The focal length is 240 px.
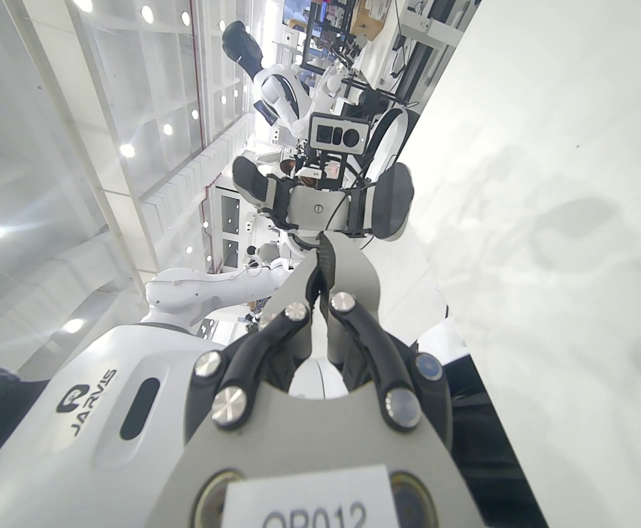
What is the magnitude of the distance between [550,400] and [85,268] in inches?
198.13

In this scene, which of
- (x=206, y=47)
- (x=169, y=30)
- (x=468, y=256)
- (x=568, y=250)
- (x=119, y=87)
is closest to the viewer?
(x=568, y=250)

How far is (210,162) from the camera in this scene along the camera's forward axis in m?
5.253

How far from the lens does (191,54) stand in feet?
14.307

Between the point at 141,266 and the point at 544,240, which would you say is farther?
the point at 141,266

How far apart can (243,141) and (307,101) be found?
5522 millimetres

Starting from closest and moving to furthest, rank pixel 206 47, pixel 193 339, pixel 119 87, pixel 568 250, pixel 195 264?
pixel 568 250 < pixel 193 339 < pixel 119 87 < pixel 206 47 < pixel 195 264

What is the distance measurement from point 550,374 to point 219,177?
259.72 inches

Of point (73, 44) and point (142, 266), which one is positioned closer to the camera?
point (73, 44)

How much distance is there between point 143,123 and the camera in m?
3.862

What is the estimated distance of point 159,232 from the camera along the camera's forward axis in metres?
4.547

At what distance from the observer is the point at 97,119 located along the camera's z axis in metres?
2.822

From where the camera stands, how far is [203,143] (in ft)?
17.358

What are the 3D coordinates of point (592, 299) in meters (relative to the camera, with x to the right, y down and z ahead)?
(0.194, 0.034, 0.163)

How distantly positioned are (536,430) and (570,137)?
24.7 centimetres

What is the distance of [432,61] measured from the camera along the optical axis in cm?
186.4

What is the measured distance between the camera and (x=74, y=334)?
3.347 metres

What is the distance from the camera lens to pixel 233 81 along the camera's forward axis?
535.5 centimetres

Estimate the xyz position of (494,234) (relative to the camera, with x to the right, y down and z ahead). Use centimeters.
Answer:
(18.9, -2.0, 25.1)

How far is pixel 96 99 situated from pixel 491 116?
4.194 m

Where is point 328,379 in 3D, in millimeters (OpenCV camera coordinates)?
(10, 229, 406)

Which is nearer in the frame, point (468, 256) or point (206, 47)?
point (468, 256)

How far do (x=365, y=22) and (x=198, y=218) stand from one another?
5657 mm
